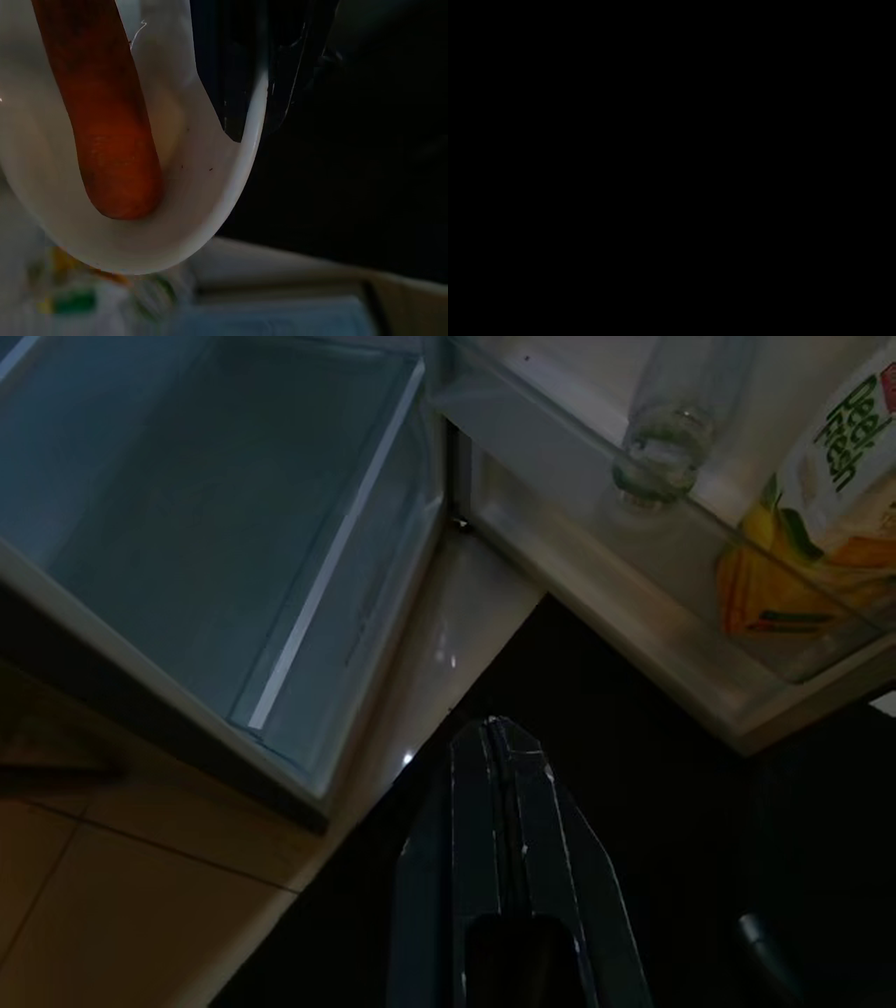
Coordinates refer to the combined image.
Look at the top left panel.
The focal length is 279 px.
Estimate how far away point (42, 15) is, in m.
0.093
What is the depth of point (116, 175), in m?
0.106
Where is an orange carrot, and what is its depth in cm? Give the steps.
Location: (105, 105)
Edge pixels: (67, 114), (143, 93)
Span in the image = sqrt((143 - 67)^2 + (114 - 93)^2) = 79 px
Actual span: about 2.9 cm
Distance from the camera = focal length * actual span / span in the image = 279 * 2.9 / 79 = 10.2 cm
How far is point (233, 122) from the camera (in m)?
0.077
